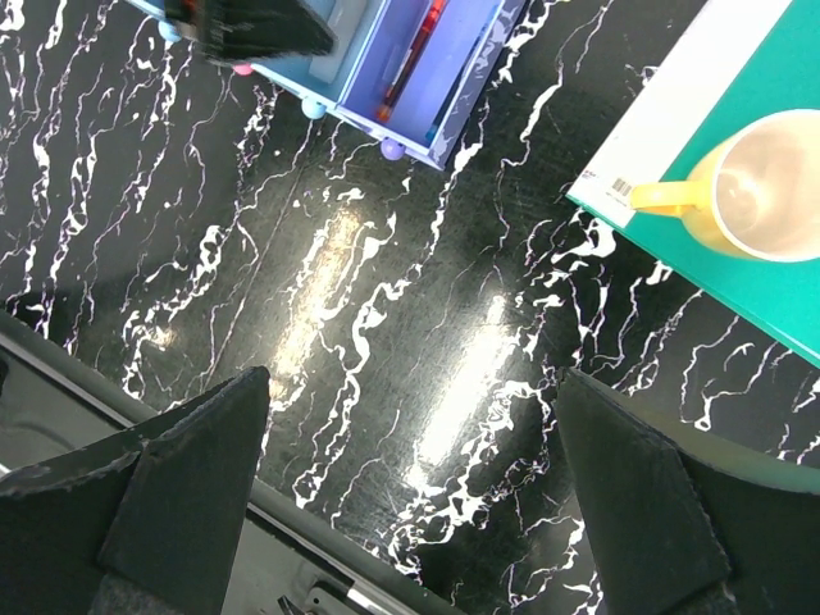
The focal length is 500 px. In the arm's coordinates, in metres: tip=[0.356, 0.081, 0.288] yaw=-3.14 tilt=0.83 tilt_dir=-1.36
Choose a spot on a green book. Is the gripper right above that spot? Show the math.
Green book: at (745, 64)
Going straight down, the gripper lands at: (486, 313)
Gap right in the picture: about 0.182 m
Gap up in the picture: about 0.179 m
Picture right, in the arm's axes = (cos(yaw), sin(yaw)) = (cos(-3.14), sin(-3.14)) = (-1.000, -0.002)
Picture up, in the arm's axes = (-sin(yaw), cos(yaw)) = (0.002, -1.000)
Move = gap right * picture right + gap up * picture up = 0.182 * (-1.000, -0.002) + 0.179 * (0.002, -1.000) = (-0.182, -0.179) m
Target = tip + move = (0.356, 0.081) + (-0.182, -0.179) = (0.174, -0.098) m
Length of the move = sqrt((-0.182)^2 + (-0.179)^2) = 0.255 m
Lined up (within 0.02 m)? 0.255 >= 0.02, so no
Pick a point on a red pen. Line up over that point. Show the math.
Red pen: at (414, 57)
Going straight down, the gripper lands at: (486, 313)
Gap right in the picture: about -0.056 m
Gap up in the picture: about 0.207 m
Picture right, in the arm's axes = (cos(yaw), sin(yaw)) = (cos(-3.14), sin(-3.14)) = (-1.000, -0.002)
Picture up, in the arm's axes = (-sin(yaw), cos(yaw)) = (0.002, -1.000)
Move = gap right * picture right + gap up * picture up = -0.056 * (-1.000, -0.002) + 0.207 * (0.002, -1.000) = (0.056, -0.207) m
Target = tip + move = (0.356, 0.081) + (0.056, -0.207) = (0.412, -0.126) m
Length of the move = sqrt(0.056^2 + (-0.207)^2) = 0.214 m
Lined up already (within 0.02 m)? 0.214 >= 0.02, so no
